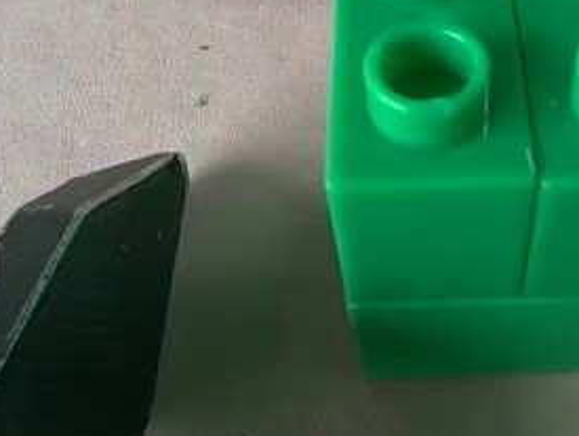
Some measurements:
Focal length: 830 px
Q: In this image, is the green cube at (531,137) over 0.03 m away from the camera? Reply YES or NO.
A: YES
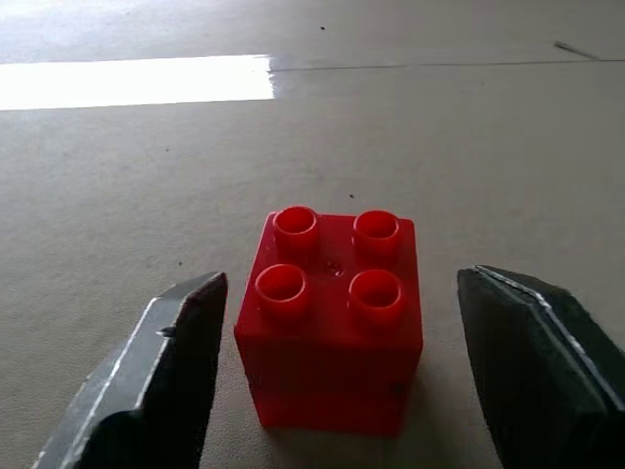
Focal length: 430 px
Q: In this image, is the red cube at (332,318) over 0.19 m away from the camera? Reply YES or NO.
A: NO
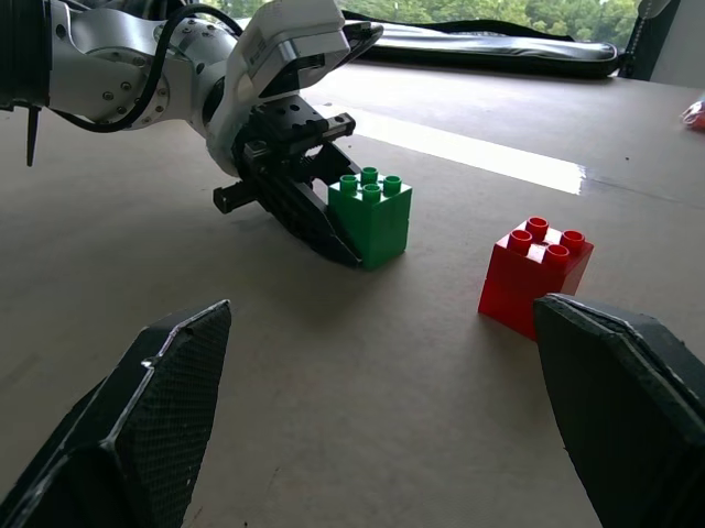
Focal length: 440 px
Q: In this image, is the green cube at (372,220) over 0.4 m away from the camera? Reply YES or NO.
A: NO
